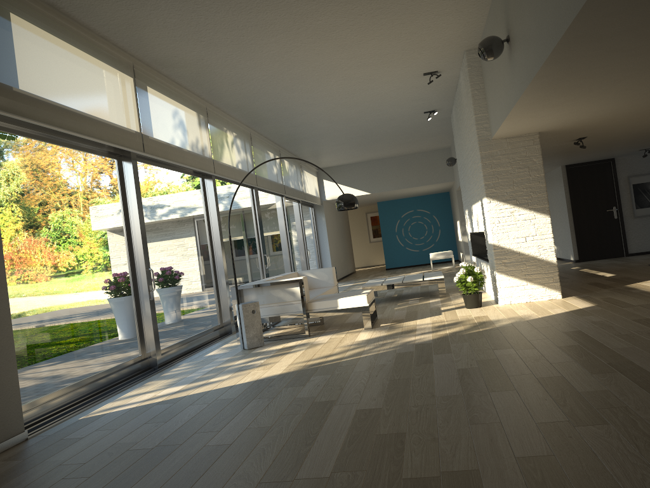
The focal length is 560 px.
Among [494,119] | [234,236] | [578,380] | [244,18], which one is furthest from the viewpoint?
[234,236]

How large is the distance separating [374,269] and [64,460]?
56.5 feet

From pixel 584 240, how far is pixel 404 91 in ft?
17.9

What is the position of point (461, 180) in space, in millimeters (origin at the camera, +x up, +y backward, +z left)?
(986, -9922, -2411)

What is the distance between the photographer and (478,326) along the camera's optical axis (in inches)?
213

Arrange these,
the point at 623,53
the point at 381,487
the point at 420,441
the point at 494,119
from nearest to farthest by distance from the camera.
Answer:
1. the point at 381,487
2. the point at 420,441
3. the point at 623,53
4. the point at 494,119

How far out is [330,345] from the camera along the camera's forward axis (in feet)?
17.8

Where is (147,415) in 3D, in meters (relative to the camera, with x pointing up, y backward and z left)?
(-1.18, -3.72, 1.17)

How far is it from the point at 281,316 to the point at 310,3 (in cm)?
326

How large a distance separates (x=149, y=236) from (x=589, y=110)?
15.1ft

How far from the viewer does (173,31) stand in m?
5.06

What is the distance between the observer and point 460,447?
244 cm

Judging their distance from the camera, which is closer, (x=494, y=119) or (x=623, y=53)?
(x=623, y=53)

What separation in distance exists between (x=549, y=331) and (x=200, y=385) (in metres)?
2.90

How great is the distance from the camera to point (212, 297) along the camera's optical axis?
7.11m

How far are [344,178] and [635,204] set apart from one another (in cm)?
675

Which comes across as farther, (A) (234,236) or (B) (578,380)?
(A) (234,236)

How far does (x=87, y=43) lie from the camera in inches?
188

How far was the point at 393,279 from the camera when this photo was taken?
8900 millimetres

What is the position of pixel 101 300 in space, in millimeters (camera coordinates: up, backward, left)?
(-556, -4884, 1941)

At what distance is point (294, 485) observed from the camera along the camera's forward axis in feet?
7.46

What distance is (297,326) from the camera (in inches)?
278

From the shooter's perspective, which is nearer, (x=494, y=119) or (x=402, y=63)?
(x=494, y=119)
